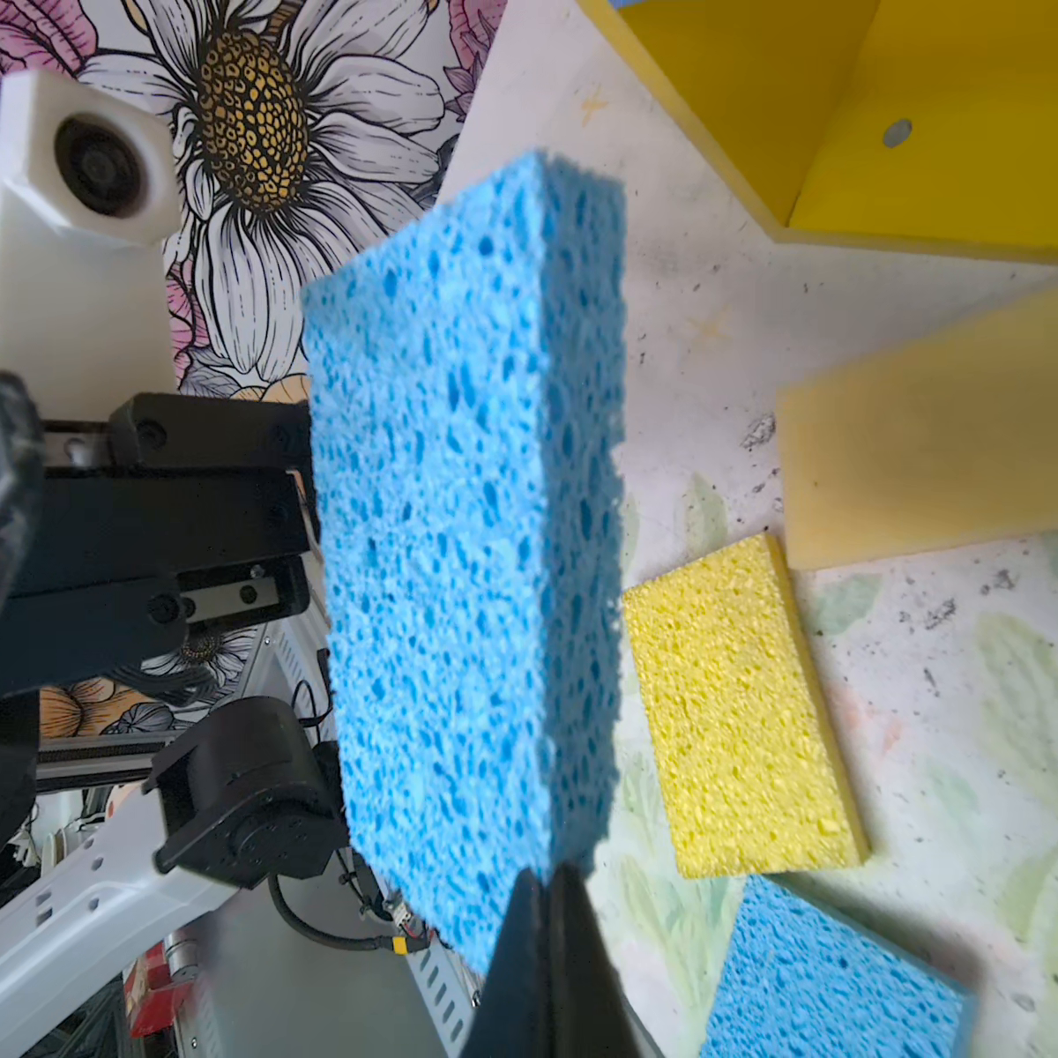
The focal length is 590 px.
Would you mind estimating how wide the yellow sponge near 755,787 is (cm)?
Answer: 7.6 cm
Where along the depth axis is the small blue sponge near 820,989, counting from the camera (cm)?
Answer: 20.8 cm
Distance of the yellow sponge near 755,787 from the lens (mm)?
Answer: 236 mm
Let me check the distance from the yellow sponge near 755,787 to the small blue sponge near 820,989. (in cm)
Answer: 6.4 cm
